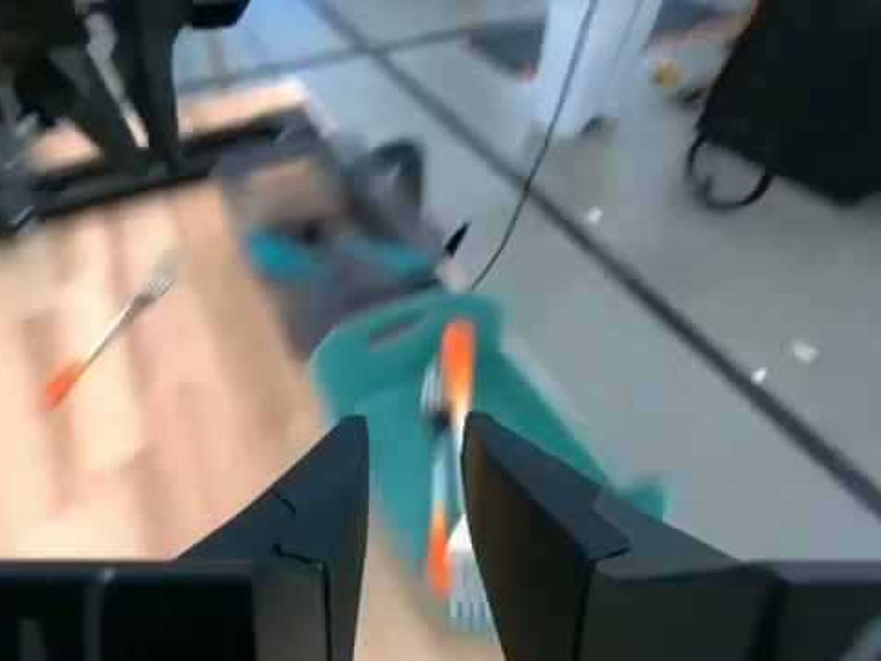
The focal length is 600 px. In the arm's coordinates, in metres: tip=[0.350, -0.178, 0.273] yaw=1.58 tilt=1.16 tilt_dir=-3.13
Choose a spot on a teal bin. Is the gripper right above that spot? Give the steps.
Teal bin: at (375, 355)
Going straight down, the gripper lands: below the picture
Gap right in the picture ≈ -0.006 m
Gap up in the picture ≈ 0.223 m
Picture right, in the arm's axes = (cos(yaw), sin(yaw)) = (cos(1.58), sin(1.58)) = (-0.009, 1.000)
Picture up, in the arm's axes = (-sin(yaw), cos(yaw)) = (-1.000, -0.009)
Move = gap right × picture right + gap up × picture up = -0.006 × (-0.009, 1.000) + 0.223 × (-1.000, -0.009) = (-0.223, -0.008) m
Target = tip + move = (0.350, -0.178) + (-0.223, -0.008) = (0.127, -0.186) m
Length of the move = √((-0.223)² + (-0.008)²) = 0.223 m
Lined up (within 0.02 m)? 0.223 ≥ 0.02, so no
